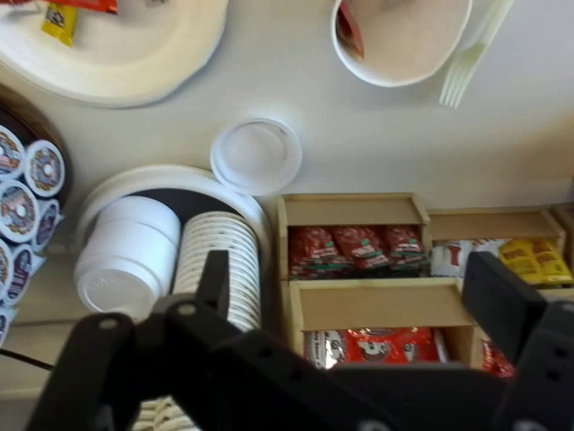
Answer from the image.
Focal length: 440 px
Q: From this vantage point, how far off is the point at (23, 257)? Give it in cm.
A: Looks like 38.4 cm.
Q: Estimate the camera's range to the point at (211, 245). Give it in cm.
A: Maybe 44.3 cm.
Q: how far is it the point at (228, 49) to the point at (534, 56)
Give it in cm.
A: About 28.6 cm apart.
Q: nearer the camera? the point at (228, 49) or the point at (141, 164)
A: The point at (228, 49) is closer.
